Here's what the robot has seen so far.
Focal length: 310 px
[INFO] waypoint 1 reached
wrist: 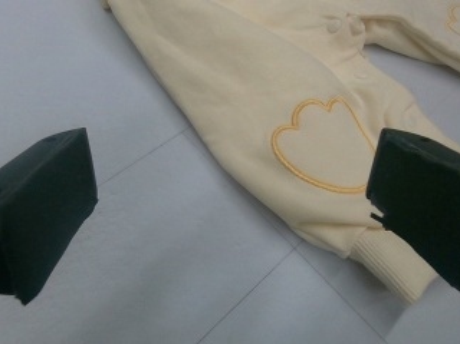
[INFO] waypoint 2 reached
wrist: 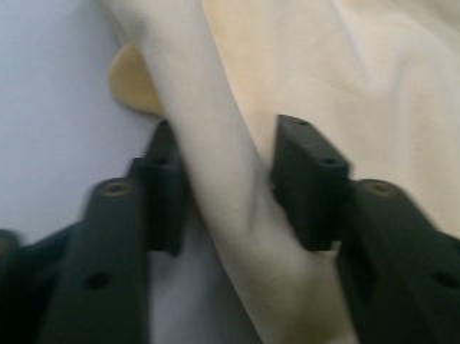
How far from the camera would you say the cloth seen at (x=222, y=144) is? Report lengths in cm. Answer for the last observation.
9.1
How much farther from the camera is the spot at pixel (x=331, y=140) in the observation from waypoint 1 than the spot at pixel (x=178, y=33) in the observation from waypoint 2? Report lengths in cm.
8.1
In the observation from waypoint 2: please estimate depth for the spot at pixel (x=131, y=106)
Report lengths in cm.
10.4
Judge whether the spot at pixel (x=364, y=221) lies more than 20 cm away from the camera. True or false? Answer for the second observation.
false
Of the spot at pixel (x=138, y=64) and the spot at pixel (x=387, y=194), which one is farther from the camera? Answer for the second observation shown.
spot at pixel (x=138, y=64)
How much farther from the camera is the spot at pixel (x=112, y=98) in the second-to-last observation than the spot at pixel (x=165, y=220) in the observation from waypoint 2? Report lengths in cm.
11.2
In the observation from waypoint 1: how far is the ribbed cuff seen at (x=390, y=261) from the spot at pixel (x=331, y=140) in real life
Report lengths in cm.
6.7
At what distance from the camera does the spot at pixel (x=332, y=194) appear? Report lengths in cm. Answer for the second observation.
8.2
